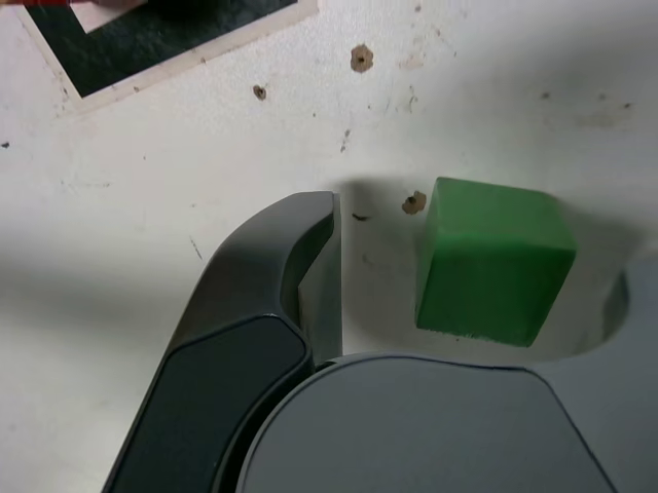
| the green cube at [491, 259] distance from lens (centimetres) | 11.6 |
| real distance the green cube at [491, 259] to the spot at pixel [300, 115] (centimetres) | 8.3 |
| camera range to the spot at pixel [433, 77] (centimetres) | 13.2 |
